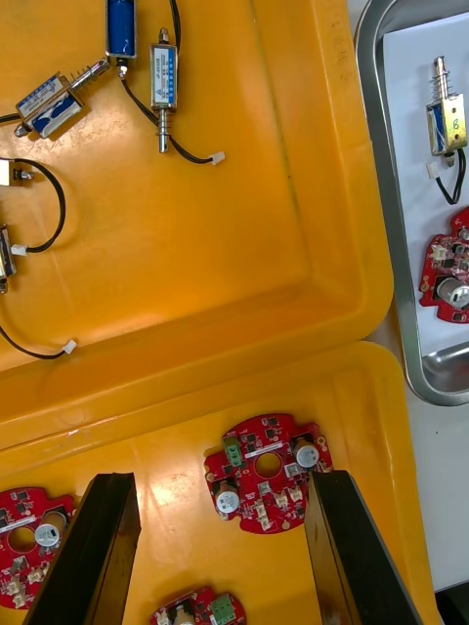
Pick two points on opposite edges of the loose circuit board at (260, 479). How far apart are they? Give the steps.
Physical size ≈ 8.3 cm
Edge pixels: (240, 517), (293, 418)
Size in pixels = √((293 − 240)² + (517 − 418)²) = 112 px
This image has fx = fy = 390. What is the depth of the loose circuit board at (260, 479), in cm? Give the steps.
Depth = focal length × physical size ÷ size in pixels = 390 × 8.3 ÷ 112 = 28.9 cm
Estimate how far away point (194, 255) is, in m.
0.240
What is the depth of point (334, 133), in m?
0.170
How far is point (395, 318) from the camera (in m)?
0.248
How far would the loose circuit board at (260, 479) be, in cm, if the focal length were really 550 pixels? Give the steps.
Depth = focal length × physical size ÷ size in pixels = 550 × 8.3 ÷ 112 = 40.8 cm
